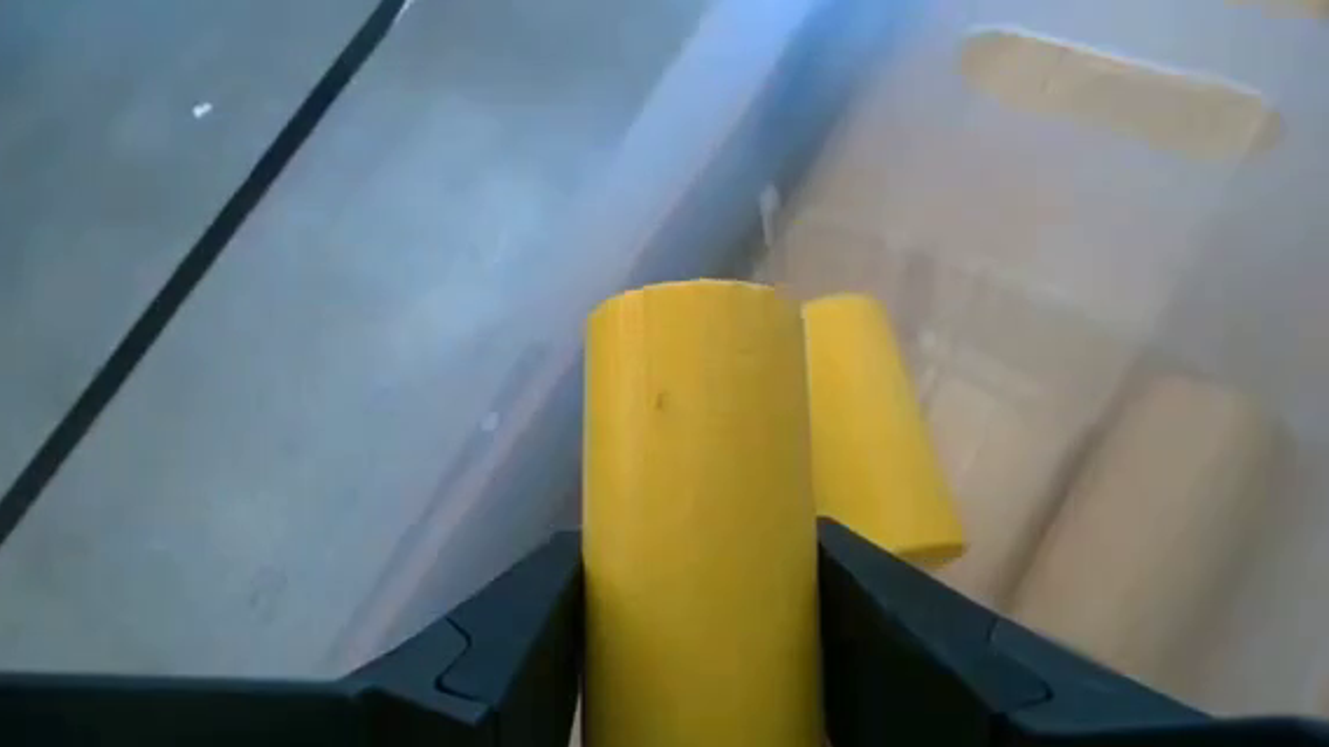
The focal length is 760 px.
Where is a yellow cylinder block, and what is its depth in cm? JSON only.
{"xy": [705, 736], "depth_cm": 8.0}
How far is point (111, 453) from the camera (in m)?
1.326
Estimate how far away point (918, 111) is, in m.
0.220
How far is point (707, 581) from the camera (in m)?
0.084
